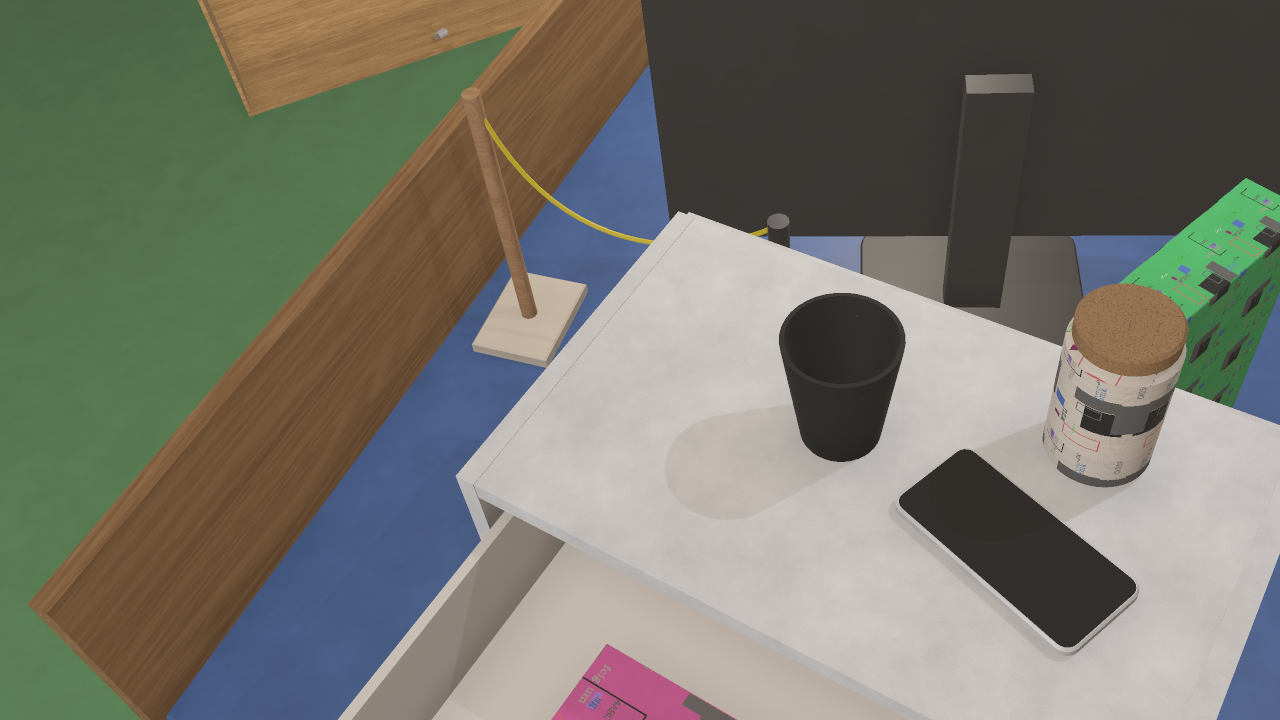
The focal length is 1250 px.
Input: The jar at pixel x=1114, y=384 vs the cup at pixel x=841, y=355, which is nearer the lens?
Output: The jar.
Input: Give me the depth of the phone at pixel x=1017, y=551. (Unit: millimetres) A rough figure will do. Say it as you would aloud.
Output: Seven hundred sixty-six millimetres.
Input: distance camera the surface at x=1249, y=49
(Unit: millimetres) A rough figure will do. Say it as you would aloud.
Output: One thousand twenty-seven millimetres.
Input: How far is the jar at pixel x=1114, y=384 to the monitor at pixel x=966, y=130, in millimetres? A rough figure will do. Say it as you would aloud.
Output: Four hundred thirty-one millimetres.
